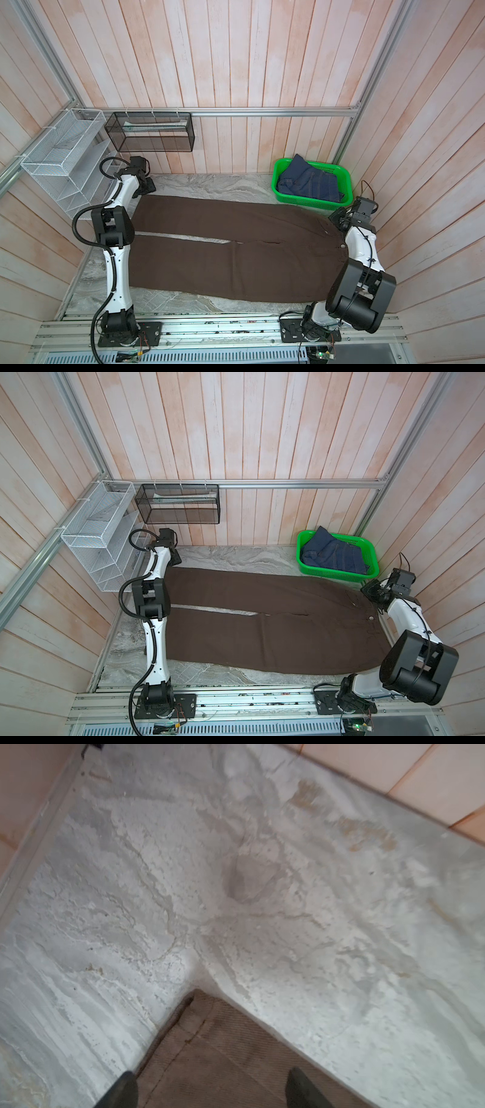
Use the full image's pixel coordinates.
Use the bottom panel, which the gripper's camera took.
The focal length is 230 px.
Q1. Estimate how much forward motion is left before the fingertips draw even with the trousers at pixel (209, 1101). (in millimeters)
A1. 26

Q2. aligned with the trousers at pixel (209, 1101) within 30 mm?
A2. no

